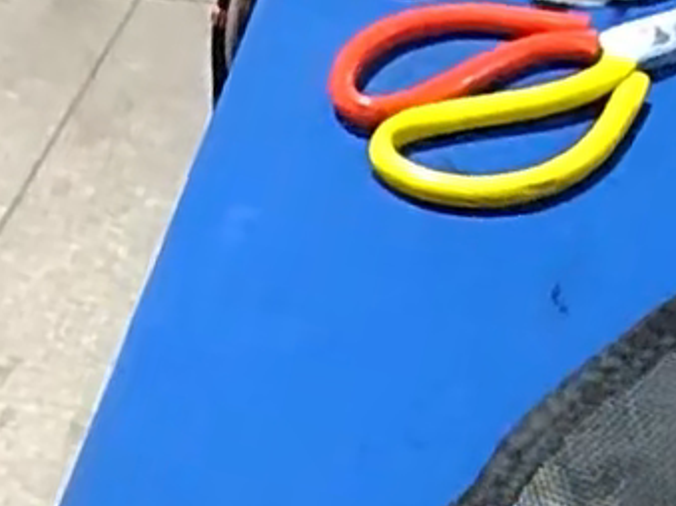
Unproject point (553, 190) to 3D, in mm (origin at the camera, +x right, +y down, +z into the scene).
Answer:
(75, -21, 437)

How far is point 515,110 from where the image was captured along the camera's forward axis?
468 mm

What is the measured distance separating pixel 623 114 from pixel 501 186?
0.06 meters

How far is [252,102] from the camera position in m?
0.48

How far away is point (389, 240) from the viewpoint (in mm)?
435

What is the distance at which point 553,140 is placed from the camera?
0.46 metres

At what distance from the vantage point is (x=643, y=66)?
0.48m

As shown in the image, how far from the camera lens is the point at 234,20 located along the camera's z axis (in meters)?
0.55

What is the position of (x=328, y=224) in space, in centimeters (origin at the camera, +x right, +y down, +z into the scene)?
(-0.4, -1.0, 43.9)

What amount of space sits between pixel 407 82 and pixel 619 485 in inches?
7.56

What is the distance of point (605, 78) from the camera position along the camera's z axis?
47.5cm

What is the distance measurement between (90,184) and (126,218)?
0.249 feet

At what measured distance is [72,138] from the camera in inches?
65.58

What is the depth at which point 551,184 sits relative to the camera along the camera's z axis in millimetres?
439

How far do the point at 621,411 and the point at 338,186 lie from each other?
0.14m

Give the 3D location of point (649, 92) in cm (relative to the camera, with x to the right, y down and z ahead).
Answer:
(11.8, -6.0, 47.6)
